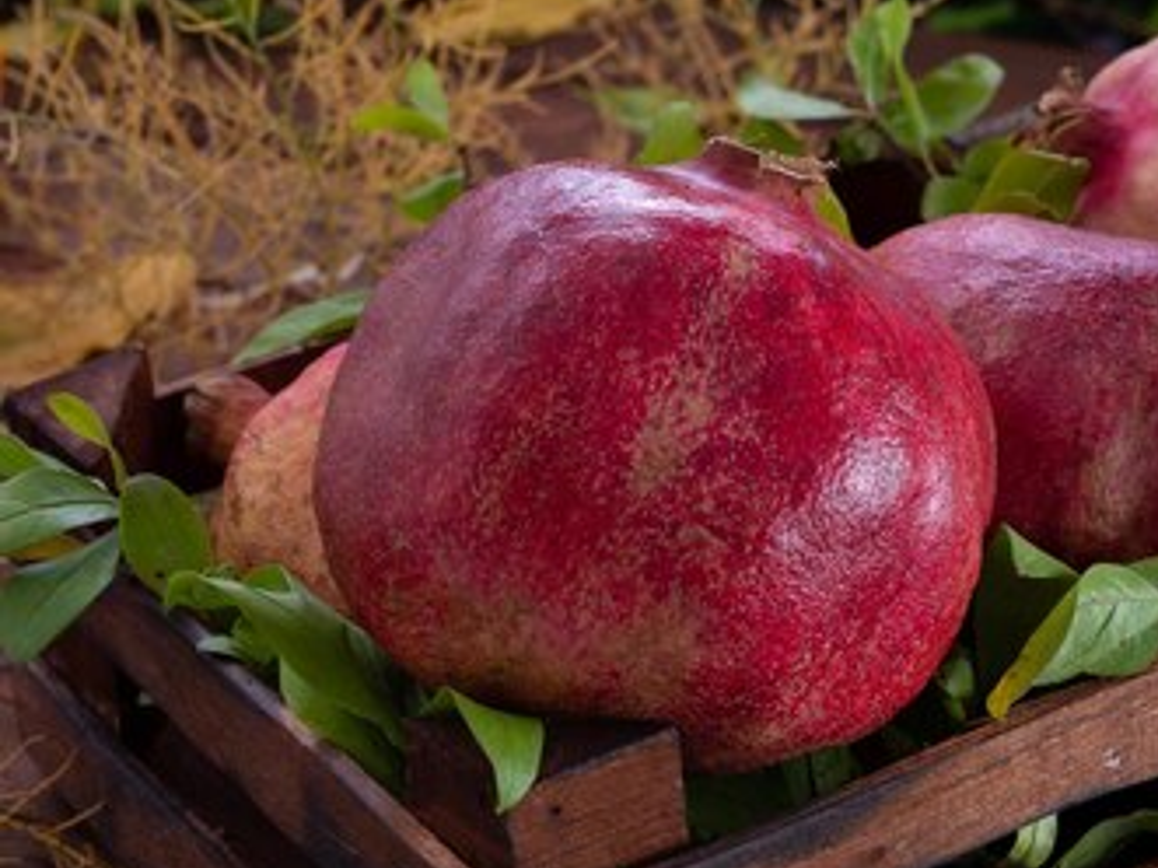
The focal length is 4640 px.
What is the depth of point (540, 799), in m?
0.67
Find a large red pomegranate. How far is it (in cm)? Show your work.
Pixel: (659, 460)
Opposite edges: (344, 369), (981, 544)
Apparent size = sqrt((981 - 344)^2 + (544 - 369)^2) = 661 px
Actual size: about 9.7 cm
Depth = focal length * actual size / apparent size = 4640 * 9.7 / 661 = 68.1 cm
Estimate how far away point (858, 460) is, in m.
0.68
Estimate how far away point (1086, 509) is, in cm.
74.3
